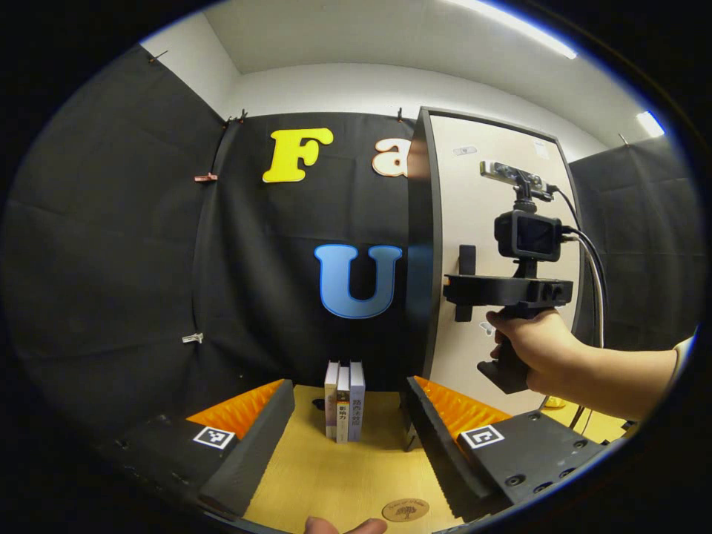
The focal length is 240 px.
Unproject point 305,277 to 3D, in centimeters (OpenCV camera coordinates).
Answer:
(-18.6, 4.5, 86.3)

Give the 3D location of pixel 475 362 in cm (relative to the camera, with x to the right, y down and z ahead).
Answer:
(24.0, 21.5, 39.6)

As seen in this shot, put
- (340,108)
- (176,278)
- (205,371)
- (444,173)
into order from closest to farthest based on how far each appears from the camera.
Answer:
(444,173) < (176,278) < (205,371) < (340,108)

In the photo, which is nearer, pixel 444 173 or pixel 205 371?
pixel 444 173

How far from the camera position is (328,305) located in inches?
33.78

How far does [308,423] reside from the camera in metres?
0.578

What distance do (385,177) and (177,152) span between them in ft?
2.748

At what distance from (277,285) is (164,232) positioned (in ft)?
1.596

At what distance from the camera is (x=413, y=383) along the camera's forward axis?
0.446 ft

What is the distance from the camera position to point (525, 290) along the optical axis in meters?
0.173

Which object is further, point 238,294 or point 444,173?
point 238,294

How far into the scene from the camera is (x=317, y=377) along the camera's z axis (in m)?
0.859

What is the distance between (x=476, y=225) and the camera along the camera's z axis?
0.389 metres

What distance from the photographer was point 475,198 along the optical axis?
39.0 centimetres

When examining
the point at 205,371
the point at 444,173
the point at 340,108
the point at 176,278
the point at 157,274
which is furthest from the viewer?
the point at 340,108

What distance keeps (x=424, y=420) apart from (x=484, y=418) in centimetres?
3.2

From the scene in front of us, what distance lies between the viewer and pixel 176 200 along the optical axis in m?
0.643

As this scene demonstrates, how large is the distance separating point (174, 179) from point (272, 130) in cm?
51.7

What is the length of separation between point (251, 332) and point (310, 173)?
30.21 inches

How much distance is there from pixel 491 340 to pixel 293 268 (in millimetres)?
705

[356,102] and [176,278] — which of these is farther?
[356,102]

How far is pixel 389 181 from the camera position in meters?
0.898

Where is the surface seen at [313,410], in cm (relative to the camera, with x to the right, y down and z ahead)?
(-14.1, 55.6, 66.2)
